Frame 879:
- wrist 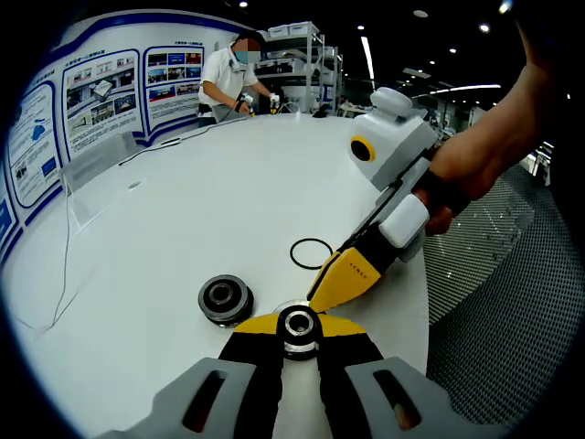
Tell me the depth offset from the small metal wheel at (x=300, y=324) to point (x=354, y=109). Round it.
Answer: That's about 447 centimeters.
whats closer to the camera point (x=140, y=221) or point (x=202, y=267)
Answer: I'd say point (x=202, y=267).
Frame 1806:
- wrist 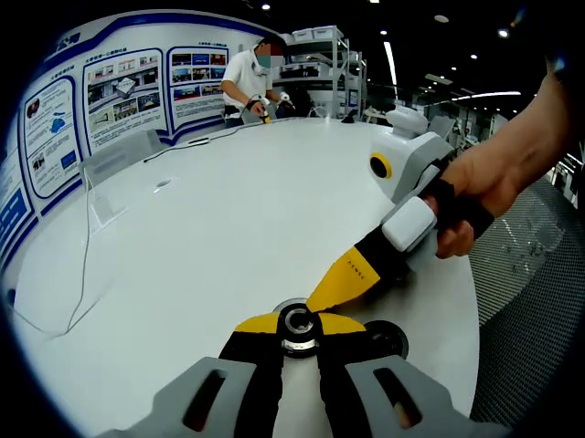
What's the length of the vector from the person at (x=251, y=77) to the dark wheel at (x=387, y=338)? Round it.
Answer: Close to 174 centimeters.
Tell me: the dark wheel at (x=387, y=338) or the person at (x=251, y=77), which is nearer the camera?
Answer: The dark wheel is the nearer one.
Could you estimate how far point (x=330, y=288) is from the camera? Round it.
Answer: It's about 12 centimeters away.
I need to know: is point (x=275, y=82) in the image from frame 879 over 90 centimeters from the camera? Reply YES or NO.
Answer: YES
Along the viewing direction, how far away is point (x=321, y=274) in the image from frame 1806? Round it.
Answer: I'd estimate 18 centimeters.
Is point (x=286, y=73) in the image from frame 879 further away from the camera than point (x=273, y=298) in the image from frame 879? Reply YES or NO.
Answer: YES
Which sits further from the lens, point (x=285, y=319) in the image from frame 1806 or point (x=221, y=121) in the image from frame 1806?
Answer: That's point (x=221, y=121) in the image from frame 1806.
